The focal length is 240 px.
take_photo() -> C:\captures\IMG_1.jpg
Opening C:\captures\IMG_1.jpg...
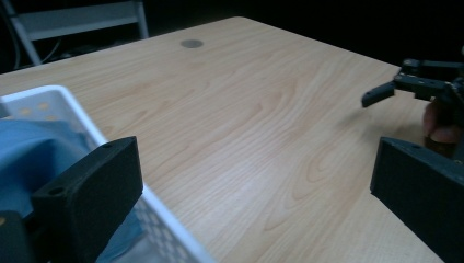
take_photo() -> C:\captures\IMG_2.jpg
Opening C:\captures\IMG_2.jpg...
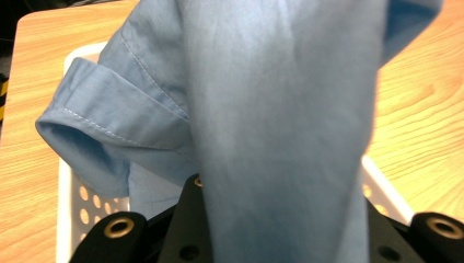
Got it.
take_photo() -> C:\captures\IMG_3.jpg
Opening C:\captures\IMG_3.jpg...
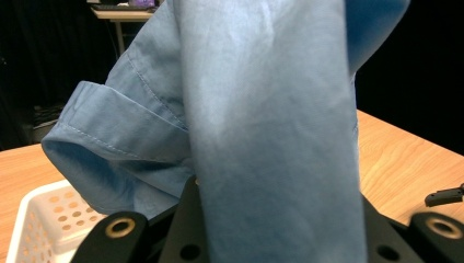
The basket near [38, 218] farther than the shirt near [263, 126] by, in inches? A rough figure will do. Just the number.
8

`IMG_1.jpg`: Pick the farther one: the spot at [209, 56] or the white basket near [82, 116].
spot at [209, 56]

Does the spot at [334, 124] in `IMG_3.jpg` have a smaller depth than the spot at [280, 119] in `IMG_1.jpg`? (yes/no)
yes

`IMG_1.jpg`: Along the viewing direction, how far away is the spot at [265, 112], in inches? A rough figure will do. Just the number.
13

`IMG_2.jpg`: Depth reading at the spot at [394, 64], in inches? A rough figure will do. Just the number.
13

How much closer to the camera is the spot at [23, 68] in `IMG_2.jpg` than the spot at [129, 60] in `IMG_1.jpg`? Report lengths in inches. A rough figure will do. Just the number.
6

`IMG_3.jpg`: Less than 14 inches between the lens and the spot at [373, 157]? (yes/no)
no

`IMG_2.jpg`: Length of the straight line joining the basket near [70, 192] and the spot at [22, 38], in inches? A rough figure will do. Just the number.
12

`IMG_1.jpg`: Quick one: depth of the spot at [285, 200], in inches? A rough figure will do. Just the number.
9

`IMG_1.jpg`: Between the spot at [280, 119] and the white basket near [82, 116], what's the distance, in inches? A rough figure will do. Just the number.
9

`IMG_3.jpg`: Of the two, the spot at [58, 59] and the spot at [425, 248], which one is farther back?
spot at [58, 59]

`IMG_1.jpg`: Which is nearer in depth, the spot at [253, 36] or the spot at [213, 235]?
spot at [213, 235]

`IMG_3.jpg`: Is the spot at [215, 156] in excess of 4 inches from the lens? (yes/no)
no

